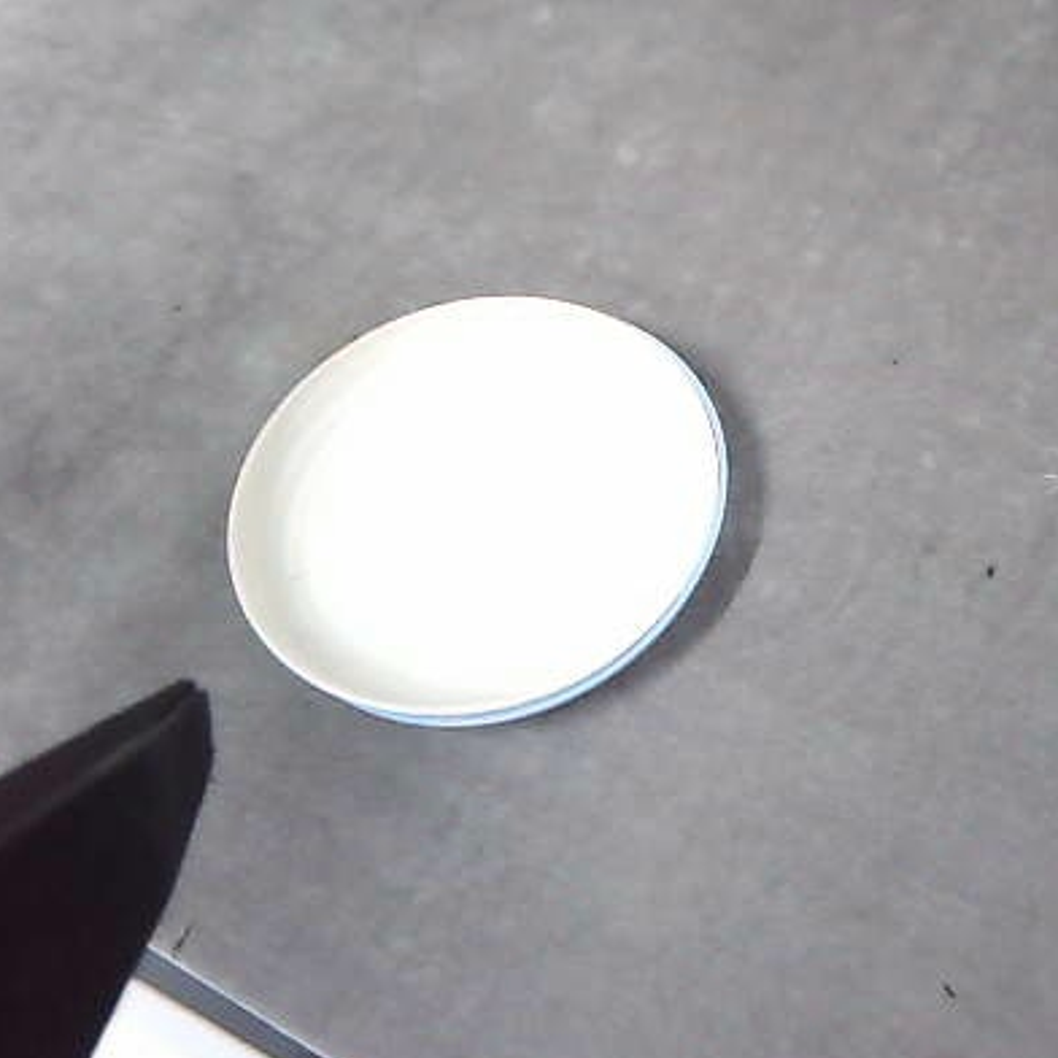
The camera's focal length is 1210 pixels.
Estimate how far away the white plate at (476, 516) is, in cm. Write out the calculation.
Physical size ≈ 19.5 cm
Edge pixels: (376, 712), (578, 306)
Size in pixels = √((578 - 376)² + (712 - 306)²) = 453 px
Depth = focal length · physical size / size in pixels = 1210 · 19.5 / 453 = 52.1 cm
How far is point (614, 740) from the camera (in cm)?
45.6
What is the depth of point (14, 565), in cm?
55.9
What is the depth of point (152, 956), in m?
0.449
